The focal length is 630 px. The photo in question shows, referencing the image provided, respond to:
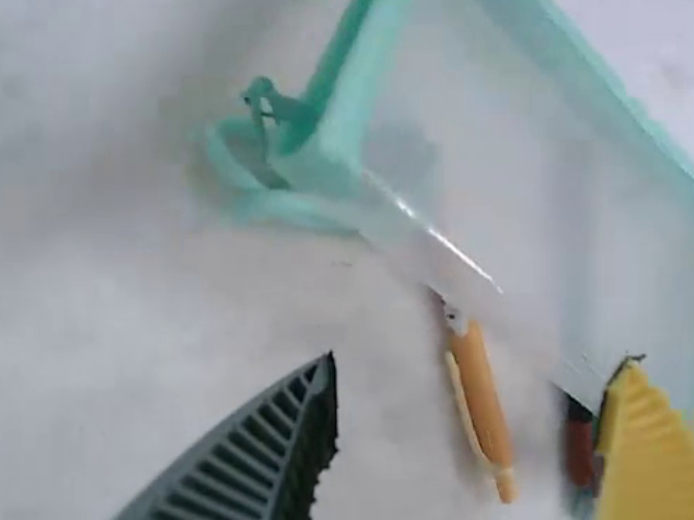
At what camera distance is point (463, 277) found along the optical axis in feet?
0.719

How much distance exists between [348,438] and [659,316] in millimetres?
149

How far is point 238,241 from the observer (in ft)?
0.616

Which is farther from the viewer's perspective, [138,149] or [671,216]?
[671,216]

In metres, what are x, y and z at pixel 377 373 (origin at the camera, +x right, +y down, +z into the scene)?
(0.010, 0.037, 0.203)

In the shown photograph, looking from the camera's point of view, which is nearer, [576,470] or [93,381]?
[93,381]

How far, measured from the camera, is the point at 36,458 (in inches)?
6.30

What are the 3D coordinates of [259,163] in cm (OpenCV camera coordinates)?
(-2.6, -2.9, 19.0)

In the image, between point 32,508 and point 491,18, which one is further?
point 491,18

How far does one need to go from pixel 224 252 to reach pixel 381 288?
5.4cm

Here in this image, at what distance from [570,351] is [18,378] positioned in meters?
0.186

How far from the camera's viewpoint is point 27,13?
16.7 centimetres

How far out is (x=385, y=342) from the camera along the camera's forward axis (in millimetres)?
206

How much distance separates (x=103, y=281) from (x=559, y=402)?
0.555ft

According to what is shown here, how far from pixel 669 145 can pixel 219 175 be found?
0.213 metres

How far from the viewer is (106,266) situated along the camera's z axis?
0.562 feet

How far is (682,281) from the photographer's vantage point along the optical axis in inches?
10.55

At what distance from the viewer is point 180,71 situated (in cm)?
18.4

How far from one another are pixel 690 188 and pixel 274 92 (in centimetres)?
20.7

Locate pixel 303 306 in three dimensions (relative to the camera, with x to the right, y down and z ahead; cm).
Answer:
(-1.3, 1.4, 19.5)

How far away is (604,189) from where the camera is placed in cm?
24.8
